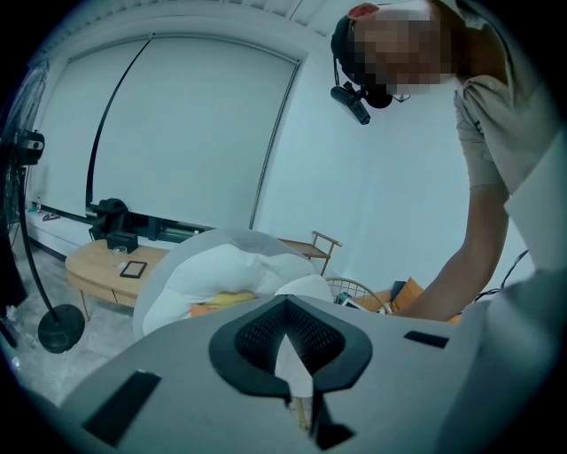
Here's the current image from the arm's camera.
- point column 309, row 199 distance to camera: 116.5 cm.
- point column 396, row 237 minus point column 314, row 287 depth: 60.5 cm.
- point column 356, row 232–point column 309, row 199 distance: 72.2 cm.
